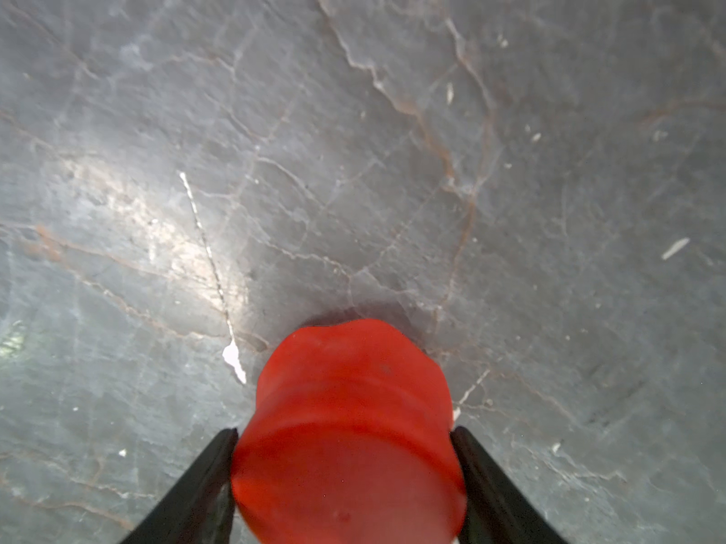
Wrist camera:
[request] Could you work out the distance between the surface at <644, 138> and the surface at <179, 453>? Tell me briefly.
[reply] I'd say 18.3 cm.
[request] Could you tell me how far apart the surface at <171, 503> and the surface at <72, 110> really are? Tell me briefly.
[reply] 9.2 cm or so.
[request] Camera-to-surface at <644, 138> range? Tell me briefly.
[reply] 9.4 cm from the camera.
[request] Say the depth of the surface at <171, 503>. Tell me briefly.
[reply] Close to 6.2 cm.
